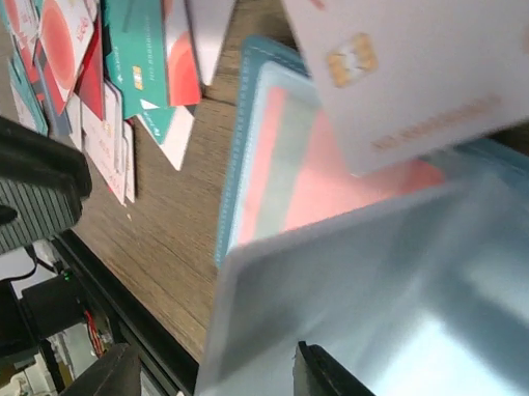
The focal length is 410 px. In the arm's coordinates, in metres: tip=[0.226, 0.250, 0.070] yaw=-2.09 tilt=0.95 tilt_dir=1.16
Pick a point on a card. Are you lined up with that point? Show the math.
Card: pixel (425, 61)
Going straight down, the gripper lands at: (363, 282)
Offset right in the picture ≈ 0.006 m
Offset up in the picture ≈ 0.064 m
Picture right, in the arm's axes = (cos(yaw), sin(yaw)) = (cos(-2.09), sin(-2.09)) = (-0.496, -0.868)
Picture up, in the arm's axes = (-sin(yaw), cos(yaw)) = (0.868, -0.496)
Move = offset right * picture right + offset up * picture up = 0.006 * (-0.496, -0.868) + 0.064 * (0.868, -0.496) = (0.053, -0.037) m
Goal = tip + move = (0.226, 0.250) + (0.053, -0.037) = (0.279, 0.213) m
Length of the move = sqrt(0.053^2 + (-0.037)^2) = 0.065 m
Lined up (within 0.02 m)? 0.065 >= 0.02, so no
